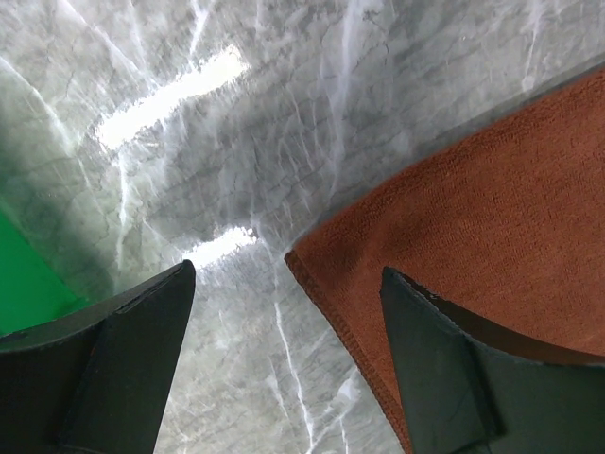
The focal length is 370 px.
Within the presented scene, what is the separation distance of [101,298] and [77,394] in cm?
11.3

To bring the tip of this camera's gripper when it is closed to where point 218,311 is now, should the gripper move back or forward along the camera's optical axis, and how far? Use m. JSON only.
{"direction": "forward", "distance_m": 0.033}

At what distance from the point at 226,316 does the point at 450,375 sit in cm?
12.6

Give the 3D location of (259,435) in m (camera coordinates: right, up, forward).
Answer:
(-0.025, -0.125, 0.223)

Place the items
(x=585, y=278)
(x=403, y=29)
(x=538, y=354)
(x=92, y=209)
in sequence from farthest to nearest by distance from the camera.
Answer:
(x=585, y=278) → (x=92, y=209) → (x=403, y=29) → (x=538, y=354)

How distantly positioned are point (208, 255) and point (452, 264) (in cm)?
11.3

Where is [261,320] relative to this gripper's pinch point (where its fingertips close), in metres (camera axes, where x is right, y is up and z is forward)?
(-0.014, -0.028, 0.037)

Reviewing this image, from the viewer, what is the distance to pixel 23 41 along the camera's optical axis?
0.129 meters

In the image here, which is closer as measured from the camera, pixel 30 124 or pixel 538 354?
pixel 538 354

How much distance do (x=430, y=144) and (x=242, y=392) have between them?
6.39 inches

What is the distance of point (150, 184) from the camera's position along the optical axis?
15.4 cm

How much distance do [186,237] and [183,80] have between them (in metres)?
0.066

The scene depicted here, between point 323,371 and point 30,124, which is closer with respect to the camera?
point 30,124

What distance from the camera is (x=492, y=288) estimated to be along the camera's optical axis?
0.585ft

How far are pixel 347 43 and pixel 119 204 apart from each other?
113 mm

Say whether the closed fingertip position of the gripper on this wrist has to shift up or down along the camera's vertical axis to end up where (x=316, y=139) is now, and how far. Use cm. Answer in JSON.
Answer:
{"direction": "up", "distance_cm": 5.4}

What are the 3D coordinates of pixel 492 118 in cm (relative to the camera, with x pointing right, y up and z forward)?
(7.8, 4.5, 15.1)

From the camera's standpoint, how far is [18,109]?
138 mm

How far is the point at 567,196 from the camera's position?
161mm

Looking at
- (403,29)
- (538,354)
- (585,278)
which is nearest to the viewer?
(538,354)

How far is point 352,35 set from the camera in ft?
0.442

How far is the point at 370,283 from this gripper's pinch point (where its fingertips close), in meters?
0.047

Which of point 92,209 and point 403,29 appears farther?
point 92,209

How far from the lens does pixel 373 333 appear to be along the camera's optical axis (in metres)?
0.187

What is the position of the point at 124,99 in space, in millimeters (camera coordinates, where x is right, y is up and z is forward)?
(-67, 49, 139)

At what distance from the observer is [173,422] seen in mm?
214

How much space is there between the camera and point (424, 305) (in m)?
0.101
